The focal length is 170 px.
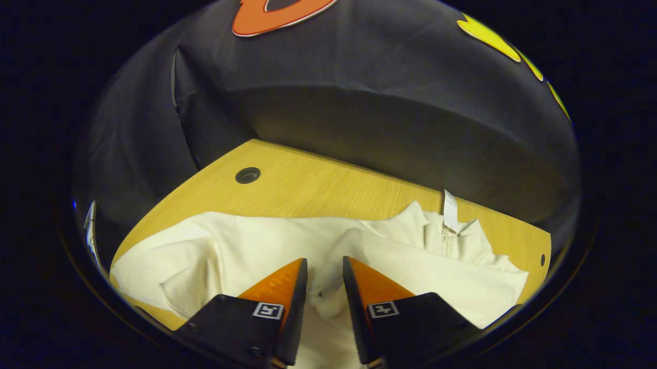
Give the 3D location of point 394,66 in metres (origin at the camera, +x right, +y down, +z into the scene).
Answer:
(0.093, -0.187, 0.167)

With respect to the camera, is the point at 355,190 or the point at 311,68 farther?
the point at 355,190

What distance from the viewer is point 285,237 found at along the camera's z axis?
0.691ft

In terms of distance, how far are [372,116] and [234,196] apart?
0.978 feet

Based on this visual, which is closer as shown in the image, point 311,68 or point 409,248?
point 409,248

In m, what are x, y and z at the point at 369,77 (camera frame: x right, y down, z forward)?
(0.060, -0.177, 0.196)

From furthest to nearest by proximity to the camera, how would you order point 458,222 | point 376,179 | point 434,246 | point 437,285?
point 376,179 → point 458,222 → point 434,246 → point 437,285

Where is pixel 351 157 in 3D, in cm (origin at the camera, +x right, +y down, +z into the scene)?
(4.8, -6.4, 35.4)

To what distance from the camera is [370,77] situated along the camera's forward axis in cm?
19.6

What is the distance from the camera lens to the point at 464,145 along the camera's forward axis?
20.2 centimetres

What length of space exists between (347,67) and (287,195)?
265 mm

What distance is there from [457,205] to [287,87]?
0.415 meters

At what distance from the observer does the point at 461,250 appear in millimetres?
179

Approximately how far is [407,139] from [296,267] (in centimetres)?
26.1

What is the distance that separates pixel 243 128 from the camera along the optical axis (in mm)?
407

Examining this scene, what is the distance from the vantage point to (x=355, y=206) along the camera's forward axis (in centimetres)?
28.3

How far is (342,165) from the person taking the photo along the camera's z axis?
0.371 metres

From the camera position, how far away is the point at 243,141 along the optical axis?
454 millimetres

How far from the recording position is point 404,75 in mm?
172

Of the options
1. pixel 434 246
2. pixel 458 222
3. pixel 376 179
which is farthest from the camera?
pixel 376 179

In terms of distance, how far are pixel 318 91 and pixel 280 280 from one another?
0.951ft

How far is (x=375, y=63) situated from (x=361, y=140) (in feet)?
0.533

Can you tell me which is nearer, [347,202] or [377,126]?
[377,126]
